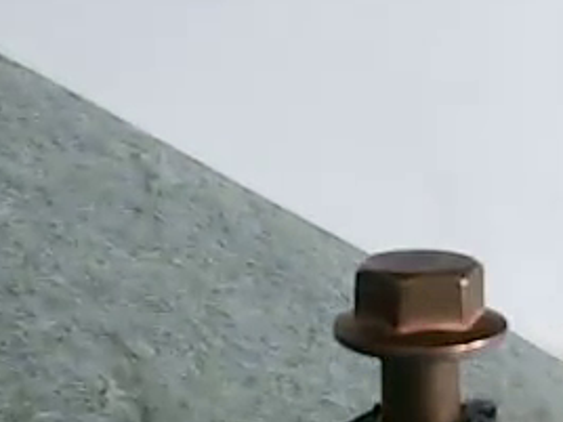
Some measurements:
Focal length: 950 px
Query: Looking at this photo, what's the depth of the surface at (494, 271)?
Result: Depth: 22.2 inches.
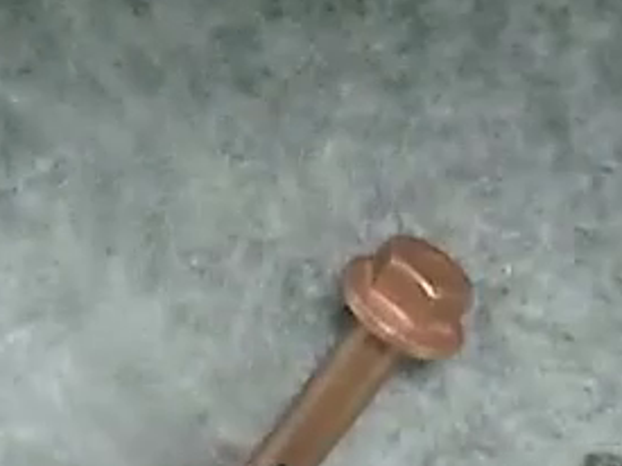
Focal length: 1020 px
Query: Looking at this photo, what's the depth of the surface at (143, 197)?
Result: Depth: 6.6 inches.
